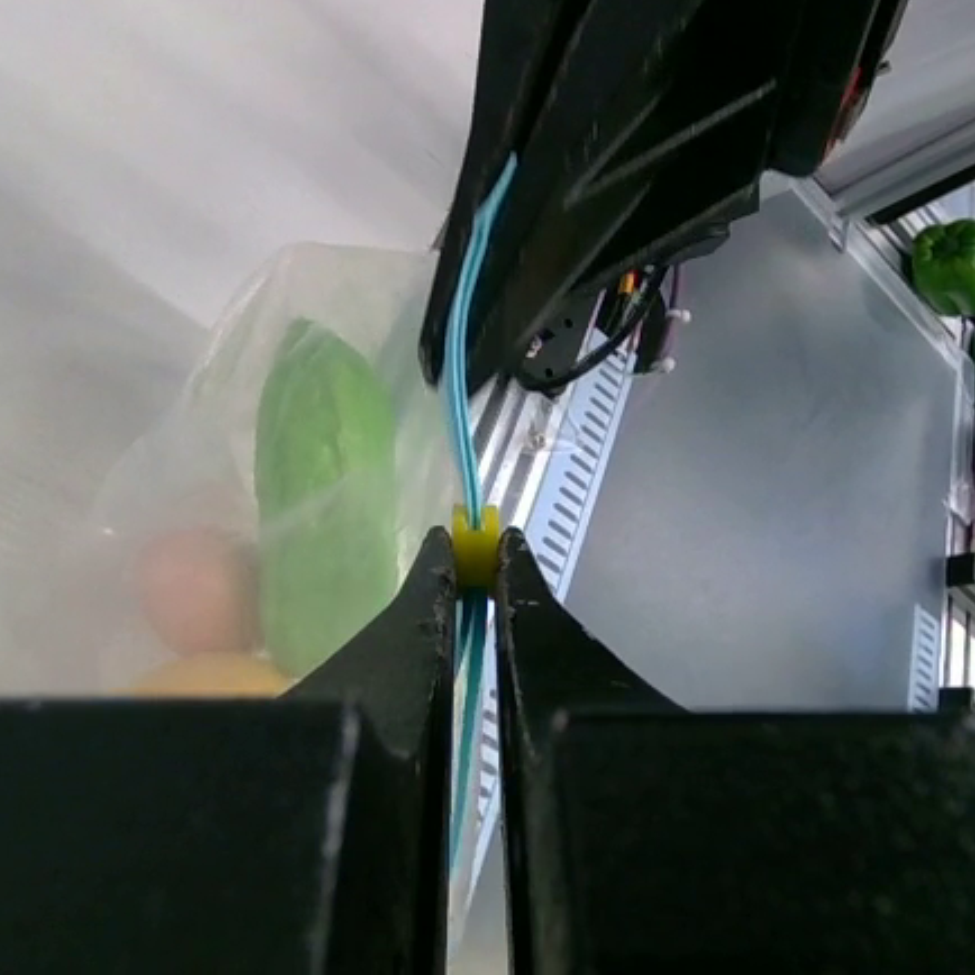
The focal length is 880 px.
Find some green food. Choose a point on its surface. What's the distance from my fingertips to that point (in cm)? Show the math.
Where the fingertips would meet: pixel (477, 547), depth ≈ 14.9 cm
Green food: pixel (958, 254), depth ≈ 83.5 cm
Ahead = object depth − fingertip depth = 83.5 − 14.9 = 68.6 cm
Right of the fingertips ≈ 45.2 cm
Down from the fingertips ≈ -19.8 cm
Distance = √(ahead² + right² + down²) = √(68.6² + 45.2² + (-19.8)²) = 84.5 cm
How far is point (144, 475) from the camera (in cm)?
36.6
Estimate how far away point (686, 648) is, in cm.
53.4
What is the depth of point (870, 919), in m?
0.029
